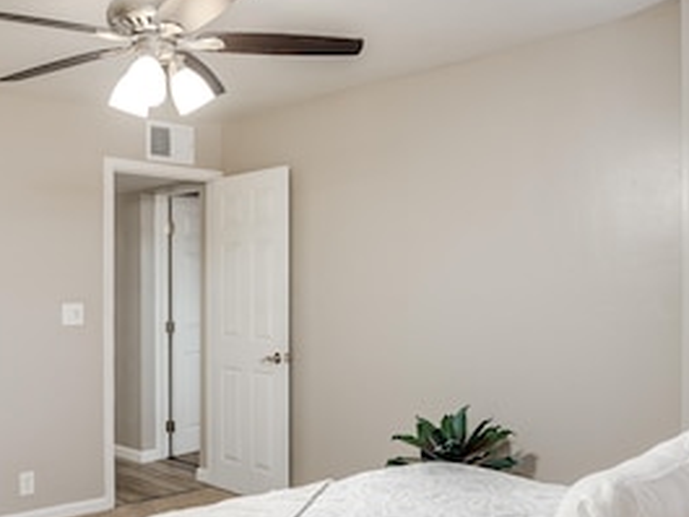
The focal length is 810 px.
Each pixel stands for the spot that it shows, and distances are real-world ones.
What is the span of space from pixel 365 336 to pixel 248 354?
92 cm

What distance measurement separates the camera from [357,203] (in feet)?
14.7

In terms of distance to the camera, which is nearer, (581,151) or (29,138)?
(581,151)

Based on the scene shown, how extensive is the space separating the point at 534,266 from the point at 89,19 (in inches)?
84.9

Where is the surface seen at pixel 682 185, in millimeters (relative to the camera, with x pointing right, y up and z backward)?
(1254, 264, -3132)

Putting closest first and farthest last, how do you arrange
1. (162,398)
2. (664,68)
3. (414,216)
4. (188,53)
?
(188,53)
(664,68)
(414,216)
(162,398)

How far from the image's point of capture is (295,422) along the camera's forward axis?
15.6ft

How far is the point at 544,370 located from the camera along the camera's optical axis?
3645 mm

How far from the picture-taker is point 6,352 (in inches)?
173

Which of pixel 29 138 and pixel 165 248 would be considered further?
pixel 165 248

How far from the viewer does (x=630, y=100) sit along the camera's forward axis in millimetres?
3398

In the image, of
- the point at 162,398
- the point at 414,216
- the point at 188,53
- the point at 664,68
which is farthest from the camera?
the point at 162,398

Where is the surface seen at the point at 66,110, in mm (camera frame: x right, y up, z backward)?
(-1608, 845, -4673)

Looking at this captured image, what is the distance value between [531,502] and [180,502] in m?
3.05

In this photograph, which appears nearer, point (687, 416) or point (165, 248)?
point (687, 416)

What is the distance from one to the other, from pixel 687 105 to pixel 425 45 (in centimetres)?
116

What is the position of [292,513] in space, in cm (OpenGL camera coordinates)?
(-15, -71, -221)

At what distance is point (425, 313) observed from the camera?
4.12m

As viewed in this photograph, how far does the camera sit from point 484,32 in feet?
11.7

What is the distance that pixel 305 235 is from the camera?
4.75 m

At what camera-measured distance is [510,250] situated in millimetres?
3787

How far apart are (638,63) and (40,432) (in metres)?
3.57

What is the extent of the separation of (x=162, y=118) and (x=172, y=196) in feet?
4.49
